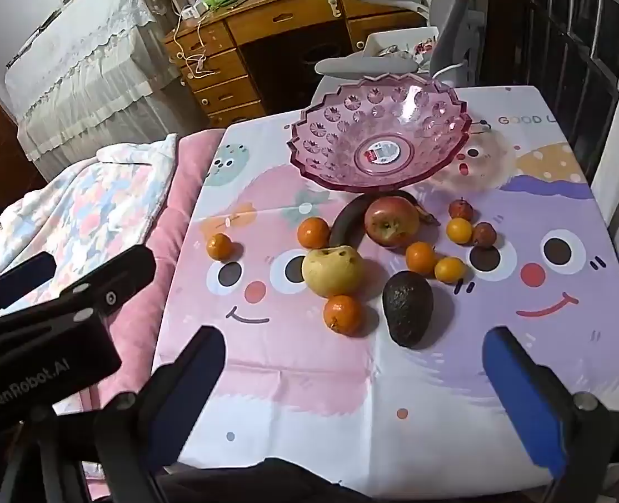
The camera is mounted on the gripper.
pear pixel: (333, 270)
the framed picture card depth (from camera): Not in the image
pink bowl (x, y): (380, 130)
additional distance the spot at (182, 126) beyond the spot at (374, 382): 1259 mm
